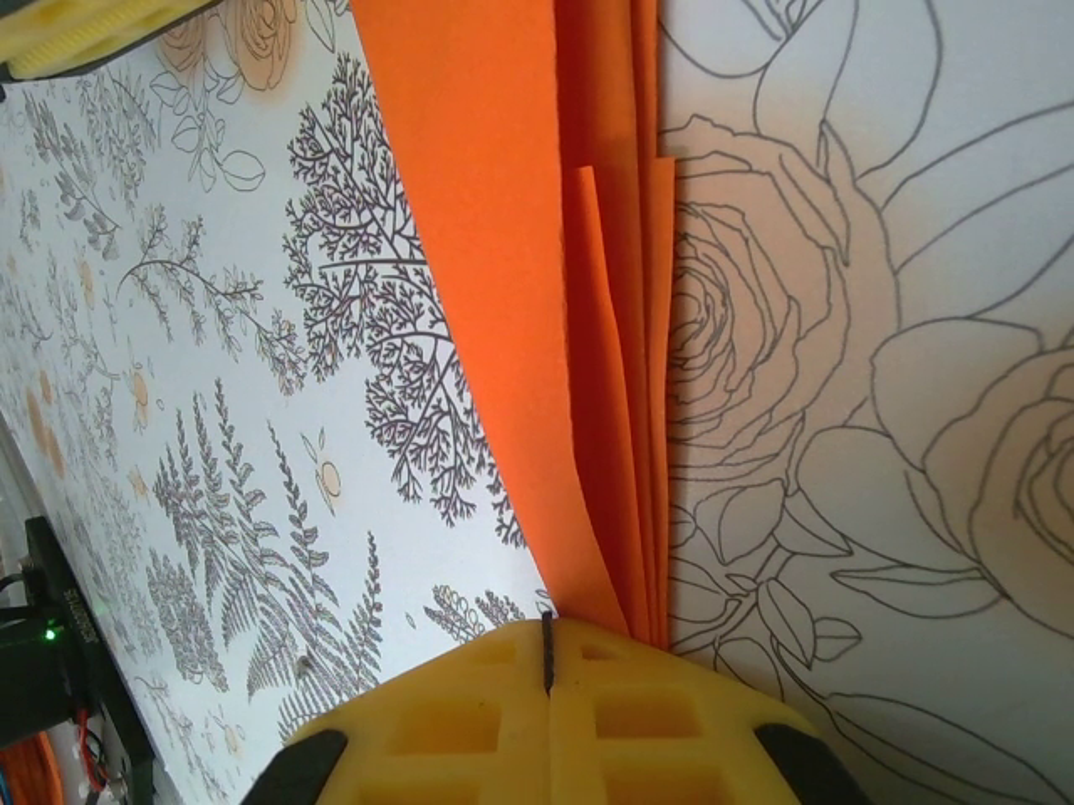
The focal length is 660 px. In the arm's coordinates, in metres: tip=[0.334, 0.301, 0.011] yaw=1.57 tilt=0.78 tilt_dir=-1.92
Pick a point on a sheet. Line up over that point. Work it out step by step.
Sheet: pixel (870, 359)
Where the gripper would land: (563, 643)
Gap right in the picture ≈ 0.039 m
Gap up in the picture ≈ 0.044 m
Picture right, in the arm's axes = (cos(yaw), sin(yaw)) = (cos(1.57), sin(1.57)) = (0.001, 1.000)
Picture up, in the arm's axes = (-sin(yaw), cos(yaw)) = (-1.000, 0.001)
Move = gap right × picture right + gap up × picture up = 0.039 × (0.001, 1.000) + 0.044 × (-1.000, 0.001) = (-0.044, 0.039) m
New position = tip + move = (0.334, 0.301) + (-0.044, 0.039) = (0.290, 0.340) m
Length of the move = √((-0.044)² + 0.039²) = 0.059 m
Lined up to begin with (within 0.02 m)? 0.059 ≥ 0.02, so no
